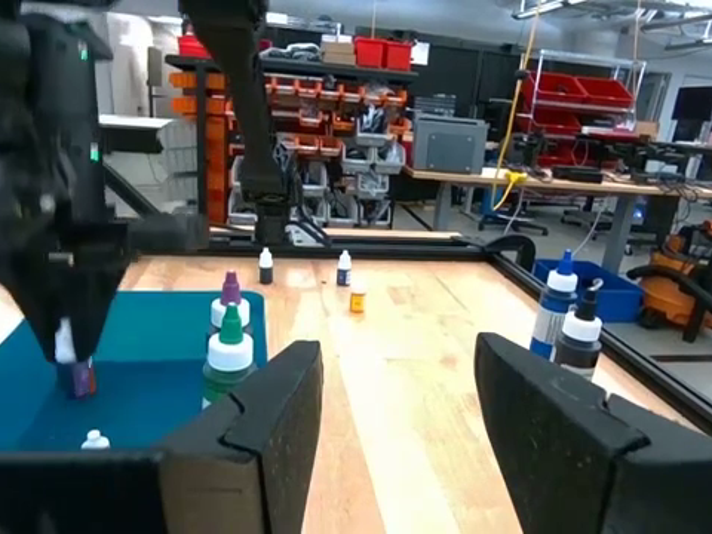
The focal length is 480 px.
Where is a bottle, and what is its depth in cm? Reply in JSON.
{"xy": [577, 347], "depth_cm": 37.9}
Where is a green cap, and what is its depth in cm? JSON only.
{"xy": [230, 328], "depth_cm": 29.6}
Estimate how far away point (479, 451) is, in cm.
36.5
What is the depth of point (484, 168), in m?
2.453
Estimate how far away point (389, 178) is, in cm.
238.6
